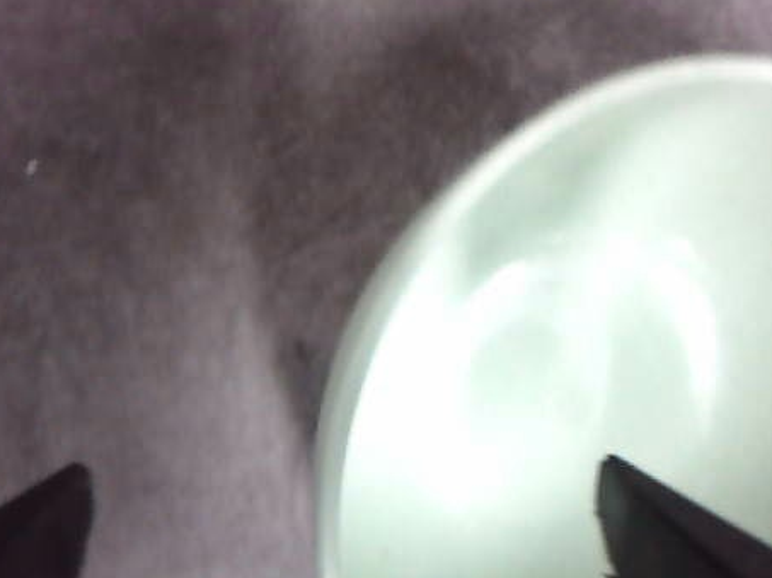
Input: Does the direction the gripper faces take it within 1 in of the bowl at <607, 399>? Answer yes or no.
Output: No
Input: How far forward until the jaws are level with the bowl at <607, 399> (inches)?
Output: Looks like 2.3 in.
